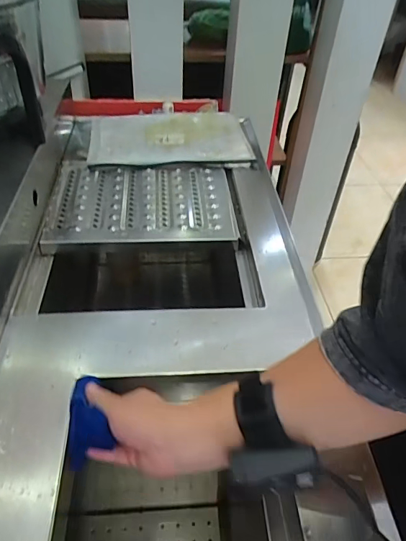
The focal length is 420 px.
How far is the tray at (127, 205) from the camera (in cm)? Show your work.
Edge pixels: (48, 209), (231, 199)
Actual span ≈ 32.6 cm
Span in the image = √((231 - 48)² + (209 - 199)²) = 183 px
Depth = focal length · actual span / span in the image = 420 · 32.6 / 183 = 74.8 cm
